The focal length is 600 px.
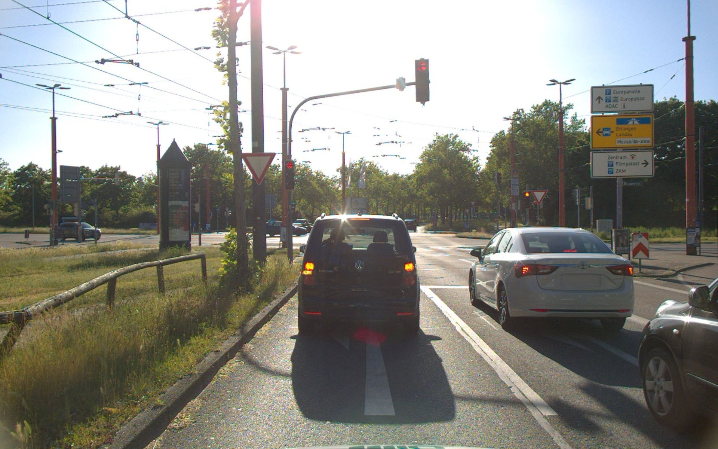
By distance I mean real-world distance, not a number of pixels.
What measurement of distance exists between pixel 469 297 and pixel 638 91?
44.7ft

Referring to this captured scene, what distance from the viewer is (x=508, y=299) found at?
29.9 feet

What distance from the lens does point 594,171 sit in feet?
73.8

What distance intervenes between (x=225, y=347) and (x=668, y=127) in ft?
222

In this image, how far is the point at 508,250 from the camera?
9461 mm

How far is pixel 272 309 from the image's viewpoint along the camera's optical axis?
9.83 metres

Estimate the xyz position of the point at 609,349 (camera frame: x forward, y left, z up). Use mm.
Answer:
(7463, -3025, -1515)

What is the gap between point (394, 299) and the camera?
7942 millimetres

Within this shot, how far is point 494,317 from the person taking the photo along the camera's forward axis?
32.9ft

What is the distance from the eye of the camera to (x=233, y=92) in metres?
12.2

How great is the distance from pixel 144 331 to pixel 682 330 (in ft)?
17.5

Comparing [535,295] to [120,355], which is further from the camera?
[535,295]

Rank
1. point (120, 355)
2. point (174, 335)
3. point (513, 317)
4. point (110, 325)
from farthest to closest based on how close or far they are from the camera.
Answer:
point (513, 317)
point (174, 335)
point (110, 325)
point (120, 355)

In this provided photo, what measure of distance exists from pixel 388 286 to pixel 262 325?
1.97m

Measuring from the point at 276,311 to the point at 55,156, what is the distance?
4727 cm

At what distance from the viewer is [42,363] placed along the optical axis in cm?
468

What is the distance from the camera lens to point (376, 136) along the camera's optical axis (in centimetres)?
3727

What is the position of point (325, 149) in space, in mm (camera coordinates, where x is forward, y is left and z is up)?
(32720, 2155, 3702)

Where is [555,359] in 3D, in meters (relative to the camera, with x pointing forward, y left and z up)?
(7.10, -2.24, -1.56)

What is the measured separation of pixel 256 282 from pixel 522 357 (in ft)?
21.3

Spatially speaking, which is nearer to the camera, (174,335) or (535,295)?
(174,335)

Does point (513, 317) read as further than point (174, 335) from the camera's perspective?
Yes

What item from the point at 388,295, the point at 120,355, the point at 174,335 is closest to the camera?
the point at 120,355
